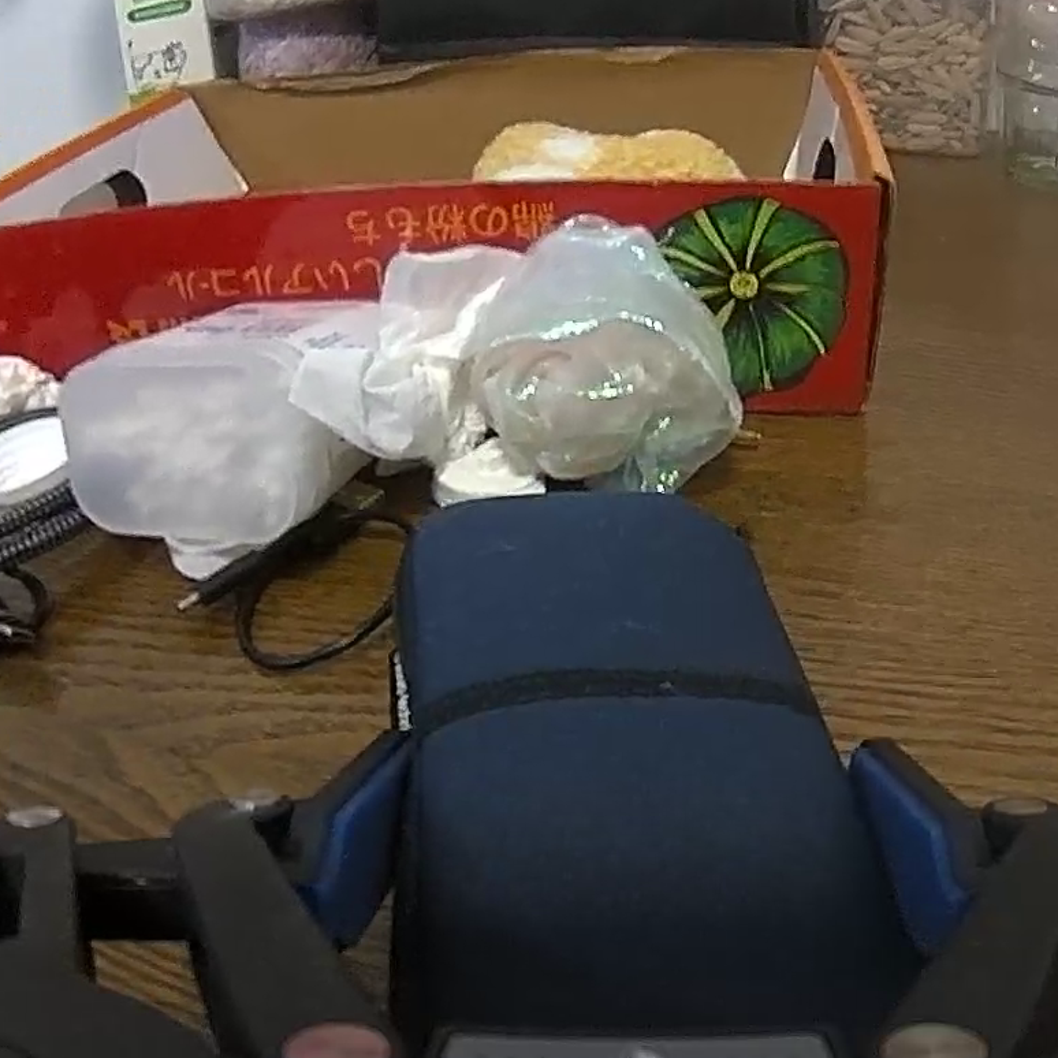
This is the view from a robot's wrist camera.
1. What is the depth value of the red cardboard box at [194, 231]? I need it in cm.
~27 cm
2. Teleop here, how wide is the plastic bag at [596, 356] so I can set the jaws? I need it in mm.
~57 mm
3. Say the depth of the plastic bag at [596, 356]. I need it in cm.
~23 cm
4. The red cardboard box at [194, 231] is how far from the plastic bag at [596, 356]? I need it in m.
~0.14 m
